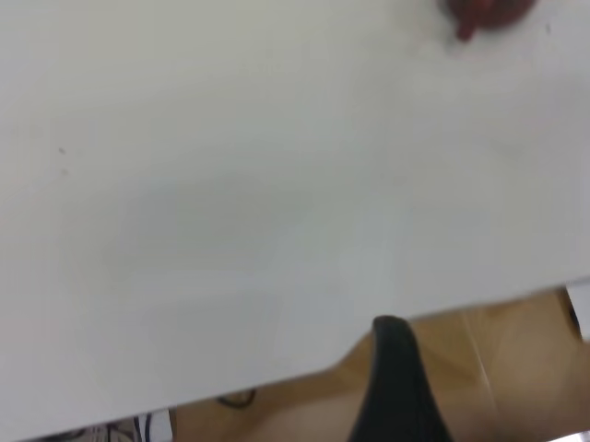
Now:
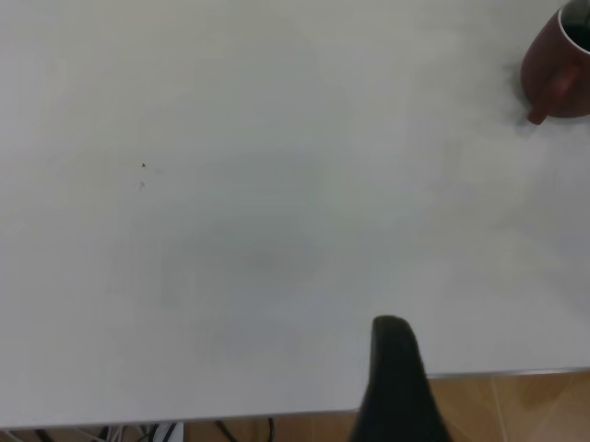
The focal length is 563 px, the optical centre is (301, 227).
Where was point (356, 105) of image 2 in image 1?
[279, 47]
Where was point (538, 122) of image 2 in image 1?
[467, 39]
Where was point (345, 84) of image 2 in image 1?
[264, 25]
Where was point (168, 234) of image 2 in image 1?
[101, 217]
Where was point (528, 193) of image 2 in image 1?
[467, 115]
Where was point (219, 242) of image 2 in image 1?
[159, 217]
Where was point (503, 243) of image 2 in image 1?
[449, 170]
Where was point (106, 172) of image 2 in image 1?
[21, 161]
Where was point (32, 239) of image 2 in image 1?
out of view
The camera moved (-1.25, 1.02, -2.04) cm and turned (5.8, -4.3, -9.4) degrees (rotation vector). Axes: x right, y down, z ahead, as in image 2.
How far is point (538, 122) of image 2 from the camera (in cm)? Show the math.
In image 1: (467, 39)
Lens distortion: small
Without the rotation = (467, 39) rotated by (-5.8, 4.3, 9.4) degrees = (533, 129)
Parallax in y = 129 - 122 = 7 px, too small to triangulate
Estimated depth ≈ 55.6 cm
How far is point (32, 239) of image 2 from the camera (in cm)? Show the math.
In image 1: out of view, so can't triangulate
Estimated depth ≈ 50.3 cm
